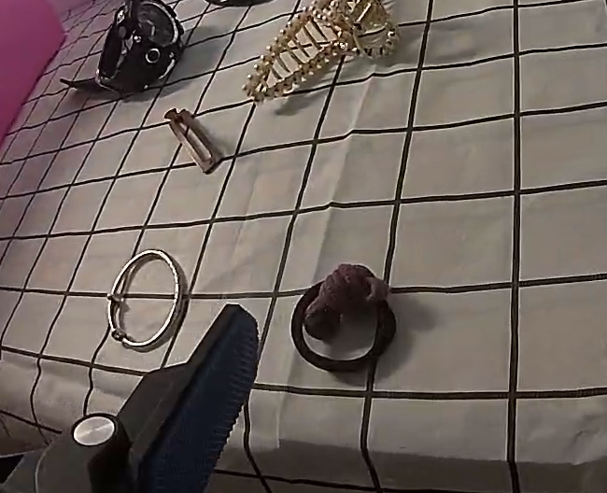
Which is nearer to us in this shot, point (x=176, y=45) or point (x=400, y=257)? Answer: Point (x=400, y=257).
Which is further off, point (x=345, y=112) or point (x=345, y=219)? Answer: Point (x=345, y=112).
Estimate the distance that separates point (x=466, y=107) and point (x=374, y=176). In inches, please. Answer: 2.0 inches.
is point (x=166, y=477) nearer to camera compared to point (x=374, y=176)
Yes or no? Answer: Yes.
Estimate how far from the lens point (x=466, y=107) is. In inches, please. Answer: 9.2 inches.
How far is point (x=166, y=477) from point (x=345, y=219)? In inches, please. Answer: 6.4 inches.
